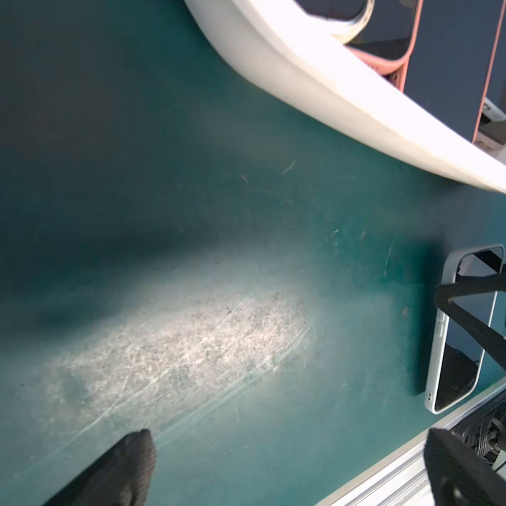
approach-axis distance from the fingertips to the phone @ <457, 353>	145 millimetres
the phone @ <457, 353> offset from gripper (L/R)	right 159 millimetres
